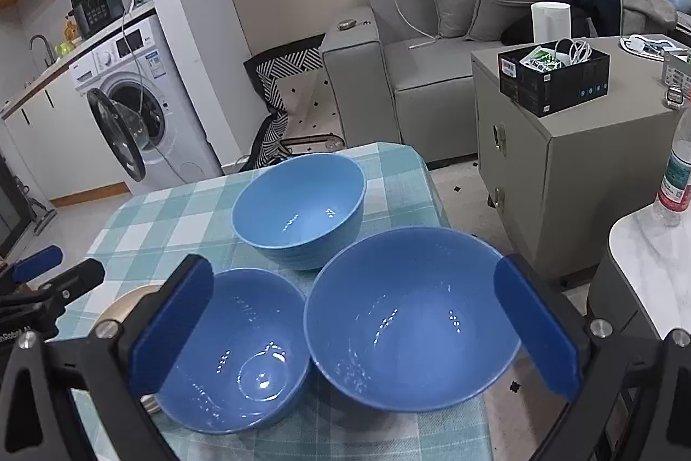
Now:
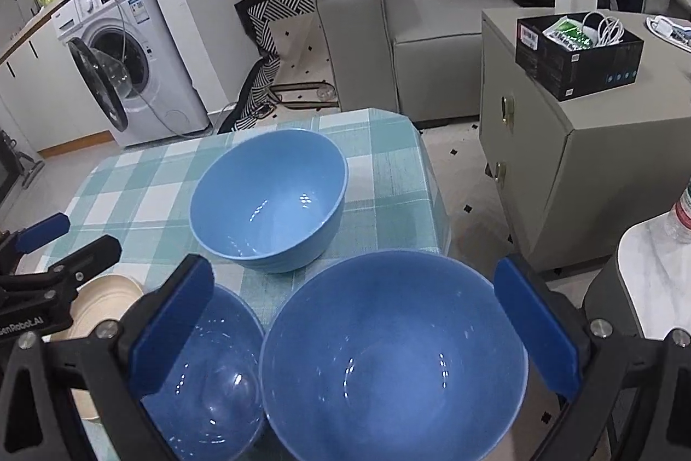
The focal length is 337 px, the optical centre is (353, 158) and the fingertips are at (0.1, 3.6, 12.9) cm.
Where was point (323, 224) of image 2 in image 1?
[345, 221]
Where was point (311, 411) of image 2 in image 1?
[350, 357]
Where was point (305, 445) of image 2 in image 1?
[347, 379]
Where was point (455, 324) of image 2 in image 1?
[465, 284]
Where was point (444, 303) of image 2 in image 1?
[453, 268]
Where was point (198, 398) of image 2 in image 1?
[236, 379]
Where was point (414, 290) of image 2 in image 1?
[427, 260]
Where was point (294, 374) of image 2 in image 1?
[332, 330]
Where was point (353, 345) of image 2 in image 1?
[380, 308]
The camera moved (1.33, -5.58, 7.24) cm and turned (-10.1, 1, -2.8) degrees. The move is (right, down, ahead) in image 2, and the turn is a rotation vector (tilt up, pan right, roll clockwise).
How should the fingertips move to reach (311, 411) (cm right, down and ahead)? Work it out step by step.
Match in image 1: (350, 357)
Lens distortion: too large to triangulate
Estimated depth ≈ 18.8 cm
Right of the camera ≈ -3.0 cm
Down from the camera ≈ 17.9 cm
From the fingertips = (right, down, depth) - fingertips = (-3.0, 17.9, 18.8) - (0.1, 3.6, 12.9) = (-3.1, 14.3, 5.9) cm
Would the fingertips close on that exact spot? no
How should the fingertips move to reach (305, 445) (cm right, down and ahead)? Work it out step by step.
Match in image 1: (347, 379)
Lens distortion: too large to triangulate
Estimated depth ≈ 14.9 cm
Right of the camera ≈ -3.0 cm
Down from the camera ≈ 17.6 cm
From the fingertips = (right, down, depth) - fingertips = (-3.0, 17.6, 14.9) - (0.1, 3.6, 12.9) = (-3.1, 14.0, 2.0) cm
Would the fingertips close on that exact spot? no
